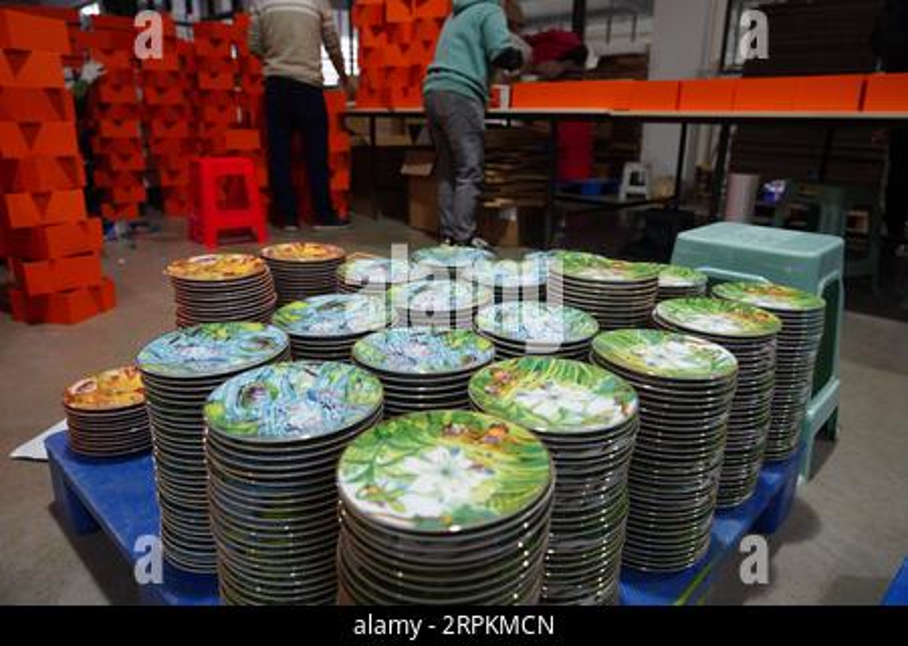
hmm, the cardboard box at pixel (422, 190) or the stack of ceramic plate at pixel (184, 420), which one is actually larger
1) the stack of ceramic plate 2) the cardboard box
2
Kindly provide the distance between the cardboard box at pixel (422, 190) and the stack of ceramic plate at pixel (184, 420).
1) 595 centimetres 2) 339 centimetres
2
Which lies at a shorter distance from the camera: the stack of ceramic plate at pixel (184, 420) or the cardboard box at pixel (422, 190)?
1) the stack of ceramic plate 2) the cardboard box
1
